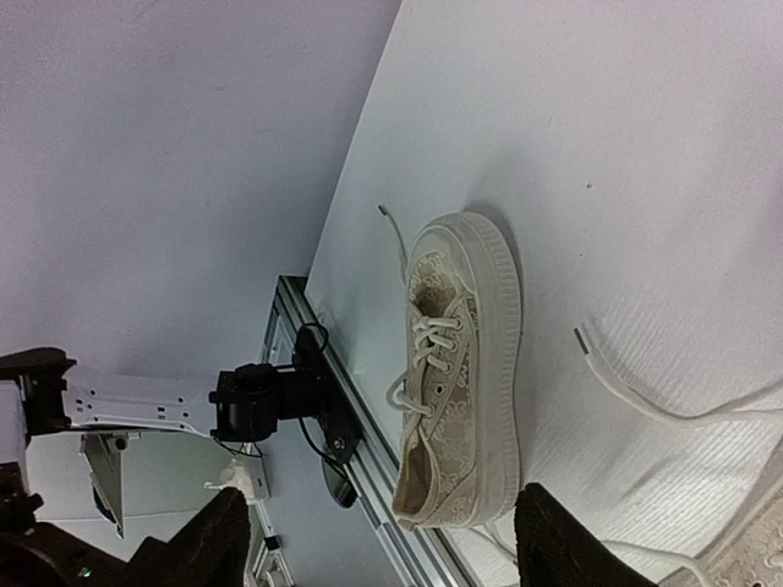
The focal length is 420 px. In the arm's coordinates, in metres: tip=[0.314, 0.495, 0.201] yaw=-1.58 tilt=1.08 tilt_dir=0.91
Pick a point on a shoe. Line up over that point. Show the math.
Shoe: pixel (458, 482)
Going straight down, the gripper lands at: (668, 398)
Offset right in the picture ≈ -0.124 m
Offset up in the picture ≈ -0.060 m
Picture right, in the arm's axes = (cos(yaw), sin(yaw)) = (cos(-1.58), sin(-1.58)) = (-0.009, -1.000)
Picture up, in the arm's axes = (-sin(yaw), cos(yaw)) = (1.000, -0.009)
Move = offset right × picture right + offset up × picture up = -0.124 × (-0.009, -1.000) + (-0.060) × (1.000, -0.009) = (-0.059, 0.125) m
Goal = tip + move = (0.314, 0.495) + (-0.059, 0.125) = (0.255, 0.620) m
Length of the move = √((-0.059)² + 0.125²) = 0.138 m
Lined up before moving (within 0.02 m)? 0.138 ≥ 0.02, so no
